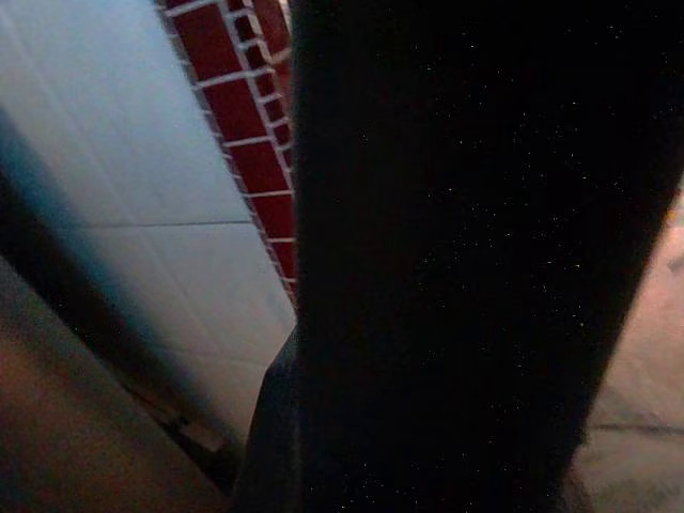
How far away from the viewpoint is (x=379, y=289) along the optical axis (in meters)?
0.064

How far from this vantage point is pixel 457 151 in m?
0.061

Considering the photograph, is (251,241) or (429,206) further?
(251,241)

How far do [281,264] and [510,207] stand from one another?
1.174ft

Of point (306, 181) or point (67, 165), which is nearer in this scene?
point (306, 181)

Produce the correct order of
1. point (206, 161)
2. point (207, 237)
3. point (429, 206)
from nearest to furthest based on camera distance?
point (429, 206) → point (206, 161) → point (207, 237)

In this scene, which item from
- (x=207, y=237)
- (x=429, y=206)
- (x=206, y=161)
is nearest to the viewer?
(x=429, y=206)

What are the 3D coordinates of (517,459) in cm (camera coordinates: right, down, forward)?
(2.6, 3.0, 6.3)

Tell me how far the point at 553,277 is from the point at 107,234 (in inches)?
21.83

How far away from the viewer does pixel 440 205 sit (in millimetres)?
62

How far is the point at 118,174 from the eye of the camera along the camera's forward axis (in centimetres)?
44.0

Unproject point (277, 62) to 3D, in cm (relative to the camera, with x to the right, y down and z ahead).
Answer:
(-4.0, -12.6, 29.1)

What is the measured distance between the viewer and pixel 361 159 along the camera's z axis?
6.1 centimetres

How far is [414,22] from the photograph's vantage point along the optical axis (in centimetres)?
5.6

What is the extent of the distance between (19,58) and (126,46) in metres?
0.139

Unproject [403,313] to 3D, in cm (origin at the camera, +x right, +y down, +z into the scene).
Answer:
(1.0, 0.9, 6.5)

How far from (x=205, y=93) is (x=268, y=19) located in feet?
0.239

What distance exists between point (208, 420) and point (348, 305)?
2.690 ft

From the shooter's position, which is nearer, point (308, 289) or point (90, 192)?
point (308, 289)

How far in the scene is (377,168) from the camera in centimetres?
6.1

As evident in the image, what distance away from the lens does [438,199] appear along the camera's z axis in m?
0.062

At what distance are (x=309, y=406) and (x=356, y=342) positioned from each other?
0.46 inches

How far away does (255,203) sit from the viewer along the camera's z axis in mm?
370
